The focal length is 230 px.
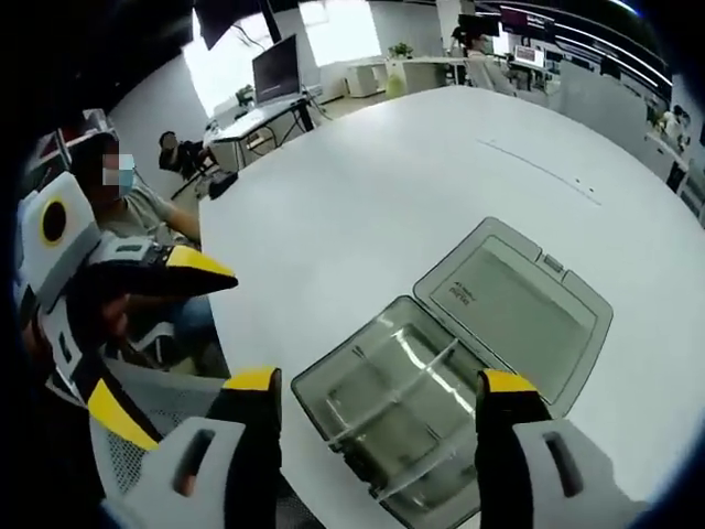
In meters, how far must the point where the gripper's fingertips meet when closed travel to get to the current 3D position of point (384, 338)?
0.075

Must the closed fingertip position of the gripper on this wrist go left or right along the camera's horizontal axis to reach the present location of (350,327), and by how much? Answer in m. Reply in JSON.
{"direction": "left", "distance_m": 0.031}

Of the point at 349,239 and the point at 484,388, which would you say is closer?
the point at 484,388

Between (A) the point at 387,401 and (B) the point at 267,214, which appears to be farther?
(B) the point at 267,214

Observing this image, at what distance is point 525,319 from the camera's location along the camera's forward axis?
14.9 centimetres

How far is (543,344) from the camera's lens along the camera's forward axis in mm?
133

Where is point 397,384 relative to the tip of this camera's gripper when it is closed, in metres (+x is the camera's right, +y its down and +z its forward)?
(0.011, 0.042, 0.052)

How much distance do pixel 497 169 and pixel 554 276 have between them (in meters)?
0.250

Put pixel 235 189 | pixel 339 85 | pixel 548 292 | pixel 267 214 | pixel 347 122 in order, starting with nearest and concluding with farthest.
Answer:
1. pixel 548 292
2. pixel 267 214
3. pixel 235 189
4. pixel 347 122
5. pixel 339 85

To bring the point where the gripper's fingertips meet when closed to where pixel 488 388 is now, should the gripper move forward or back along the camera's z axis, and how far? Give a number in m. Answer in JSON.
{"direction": "back", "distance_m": 0.045}

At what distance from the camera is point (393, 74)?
2785mm

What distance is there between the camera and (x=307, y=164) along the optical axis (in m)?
0.459

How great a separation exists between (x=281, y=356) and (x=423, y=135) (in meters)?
0.501

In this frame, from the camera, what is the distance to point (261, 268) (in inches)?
11.65

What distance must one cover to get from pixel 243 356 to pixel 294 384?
113 mm

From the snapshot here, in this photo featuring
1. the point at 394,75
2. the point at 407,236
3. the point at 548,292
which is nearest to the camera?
the point at 548,292

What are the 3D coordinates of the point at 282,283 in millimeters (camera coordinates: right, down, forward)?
(-109, 18, 272)

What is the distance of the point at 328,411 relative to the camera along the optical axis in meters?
0.174

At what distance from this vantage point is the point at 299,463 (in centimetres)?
14.6

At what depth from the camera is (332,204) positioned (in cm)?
34.6

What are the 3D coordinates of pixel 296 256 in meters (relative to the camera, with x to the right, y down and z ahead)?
(-0.097, -0.017, 0.295)

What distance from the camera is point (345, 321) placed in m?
0.227

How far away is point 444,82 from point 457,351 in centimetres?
456.1

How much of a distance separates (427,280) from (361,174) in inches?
10.64

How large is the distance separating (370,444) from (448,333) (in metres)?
0.113

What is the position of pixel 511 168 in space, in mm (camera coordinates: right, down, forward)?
(249, -178, 328)
